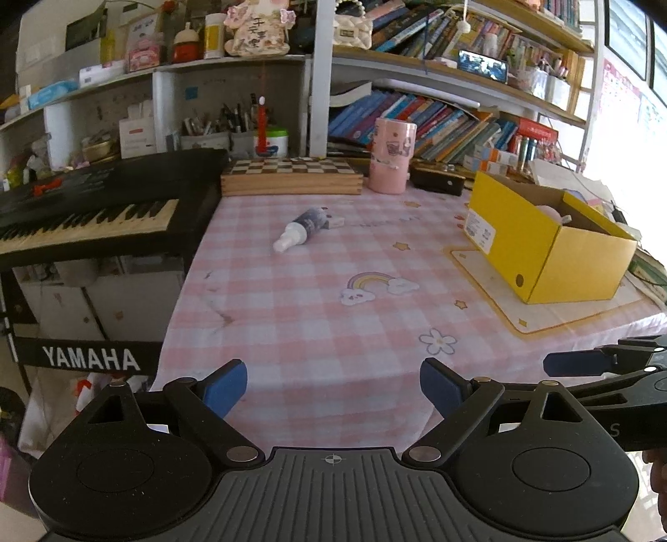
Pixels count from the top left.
1. If I'm looking through this camera, how far away is the spot at pixel (102, 264)?
81.5cm.
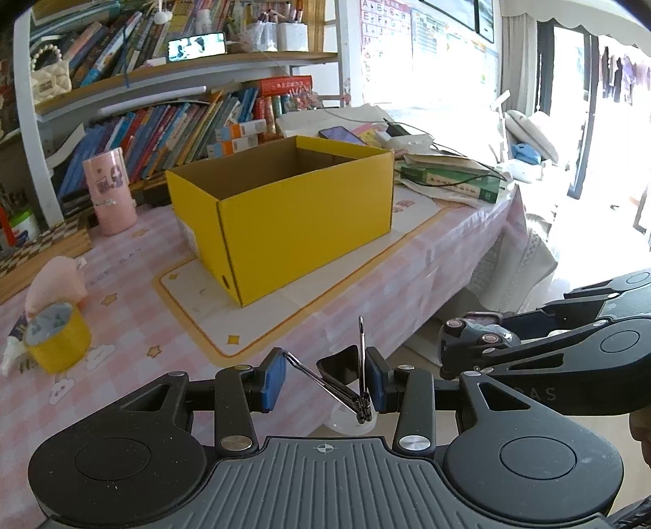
2. If I'm looking through this camera, how far away is the spot at pixel (232, 418)?
7.0cm.
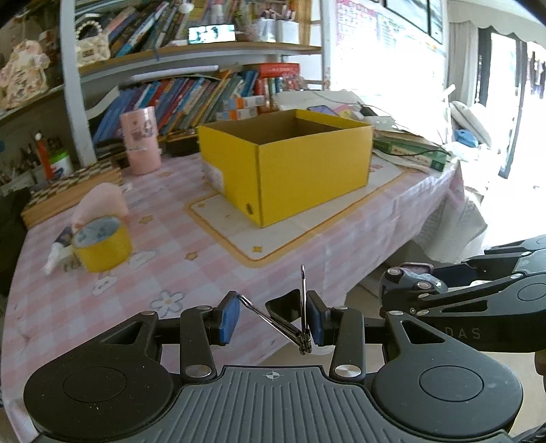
3. If I'm looking through this camera, how far away is the spot at pixel (425, 156)?
54.6cm.
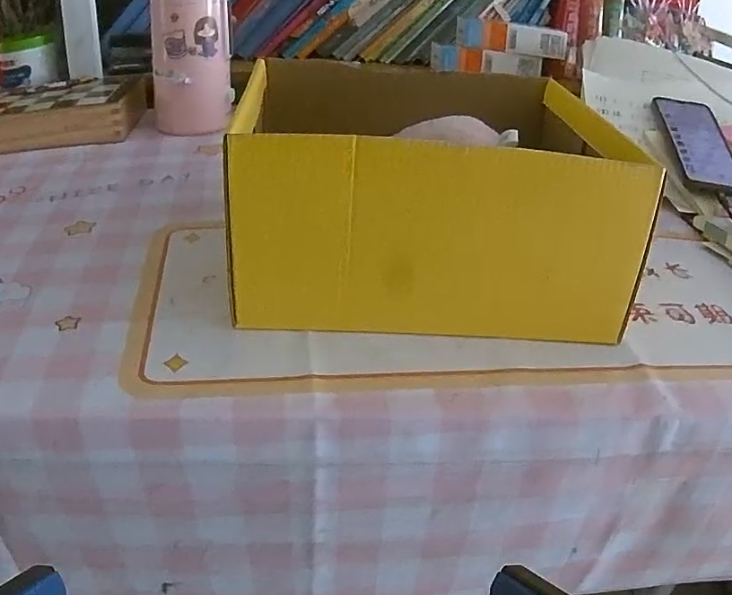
4. If I'm looking through this camera, how far away is the spot at pixel (669, 577)?
44.8cm.
